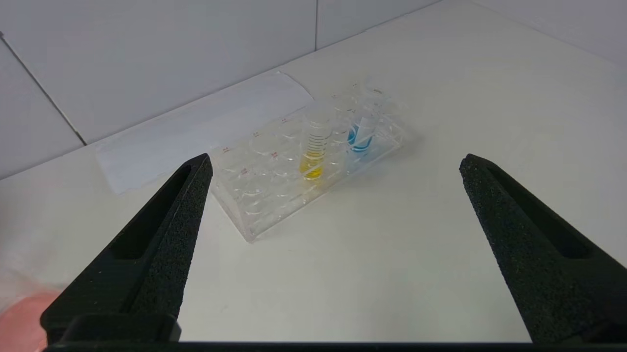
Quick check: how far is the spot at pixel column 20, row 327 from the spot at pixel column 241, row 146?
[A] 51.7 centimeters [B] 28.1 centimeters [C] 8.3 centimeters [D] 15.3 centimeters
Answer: B
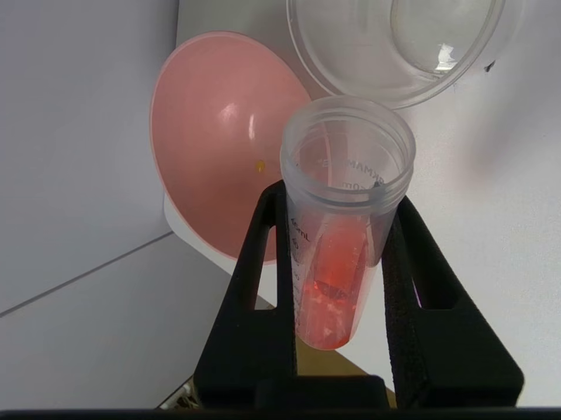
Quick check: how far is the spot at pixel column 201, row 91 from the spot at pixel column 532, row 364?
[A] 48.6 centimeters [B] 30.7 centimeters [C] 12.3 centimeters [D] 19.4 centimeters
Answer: B
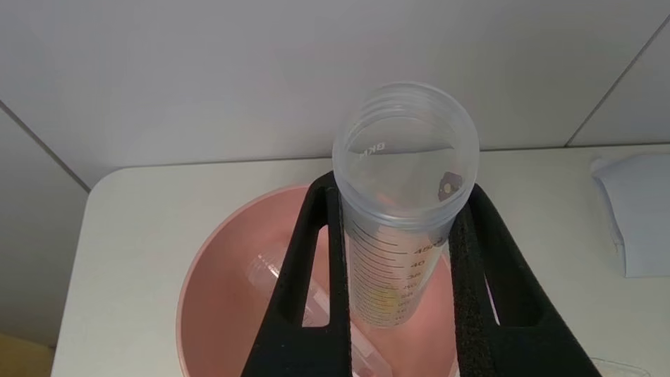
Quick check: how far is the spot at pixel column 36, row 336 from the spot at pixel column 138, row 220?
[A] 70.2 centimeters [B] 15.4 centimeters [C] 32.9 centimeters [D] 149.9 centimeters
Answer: A
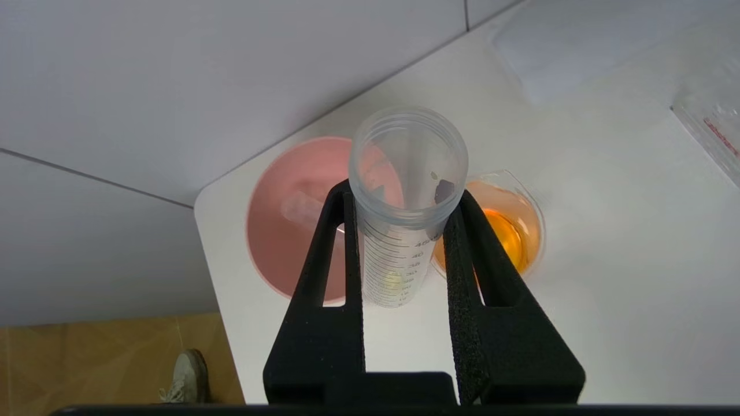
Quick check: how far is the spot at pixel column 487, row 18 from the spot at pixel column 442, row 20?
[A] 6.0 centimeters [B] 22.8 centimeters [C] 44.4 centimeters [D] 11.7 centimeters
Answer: A
